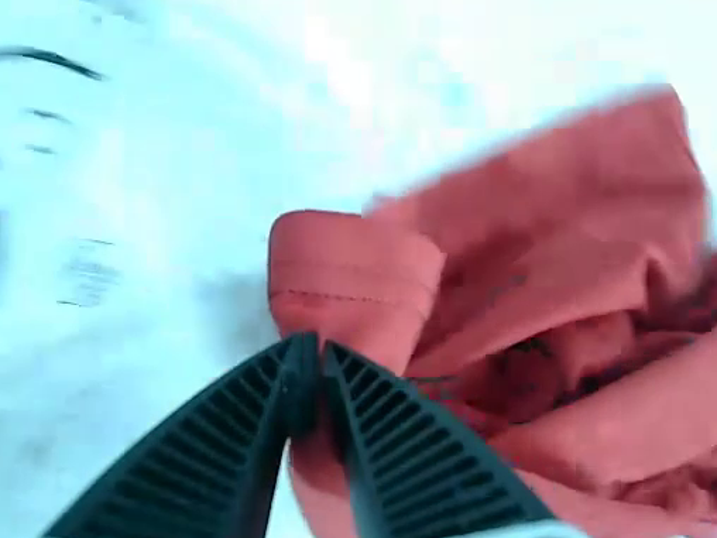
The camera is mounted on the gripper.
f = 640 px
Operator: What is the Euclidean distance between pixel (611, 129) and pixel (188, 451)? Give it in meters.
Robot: ~0.213m
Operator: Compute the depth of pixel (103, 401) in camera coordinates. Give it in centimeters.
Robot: Estimated at 26.1cm.
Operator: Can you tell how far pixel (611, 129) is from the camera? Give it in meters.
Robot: The depth is 0.250m.
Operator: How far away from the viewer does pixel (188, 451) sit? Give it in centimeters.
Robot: Close to 9.7cm.
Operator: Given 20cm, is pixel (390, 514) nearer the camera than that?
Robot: yep
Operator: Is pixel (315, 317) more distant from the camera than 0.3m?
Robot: nope
